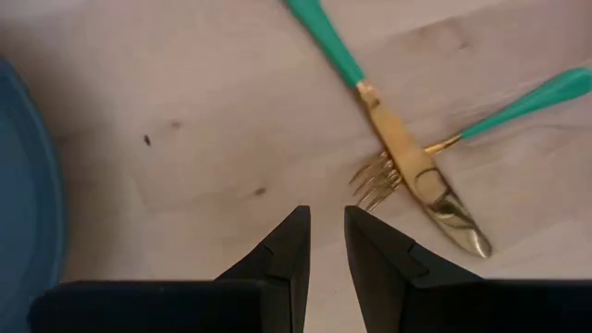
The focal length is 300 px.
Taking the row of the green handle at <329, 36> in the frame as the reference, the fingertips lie below it.
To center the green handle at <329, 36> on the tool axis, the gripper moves 0.005m right and 0.067m up.
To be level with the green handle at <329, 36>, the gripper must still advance 0.064m.
